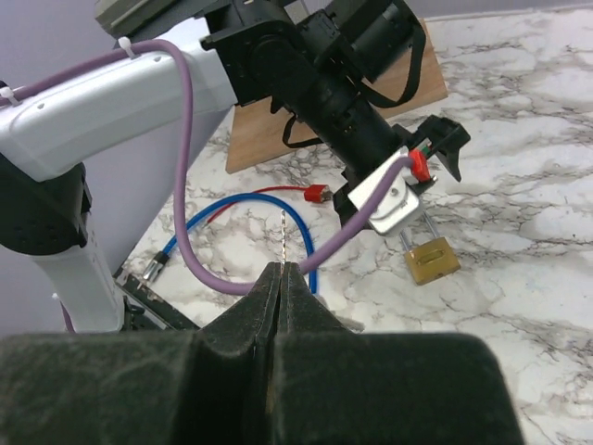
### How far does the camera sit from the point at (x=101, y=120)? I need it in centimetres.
27.1 centimetres, roughly.

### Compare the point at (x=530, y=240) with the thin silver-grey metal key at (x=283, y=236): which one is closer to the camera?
That's the point at (x=530, y=240).

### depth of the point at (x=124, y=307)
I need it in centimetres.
53.2 centimetres.

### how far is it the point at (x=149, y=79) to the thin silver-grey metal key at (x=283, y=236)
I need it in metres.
0.360 metres or so.

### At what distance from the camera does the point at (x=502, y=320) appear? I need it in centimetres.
About 40.1 centimetres from the camera.

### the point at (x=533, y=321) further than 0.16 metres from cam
yes

